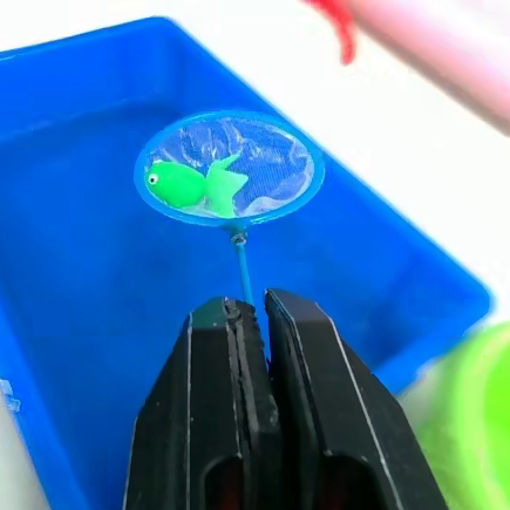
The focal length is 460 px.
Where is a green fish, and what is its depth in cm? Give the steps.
Pixel: (179, 185)
Edge pixels: (154, 193), (244, 184)
Size in the image = √((244 - 154)² + (193 - 184)²) = 90 px
Real size ≈ 3.7 cm
Depth = focal length × real size / size in the image = 460 × 3.7 / 90 = 18.9 cm
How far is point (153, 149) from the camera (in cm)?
20.4
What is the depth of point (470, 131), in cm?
38.5
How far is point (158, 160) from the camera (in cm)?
19.9
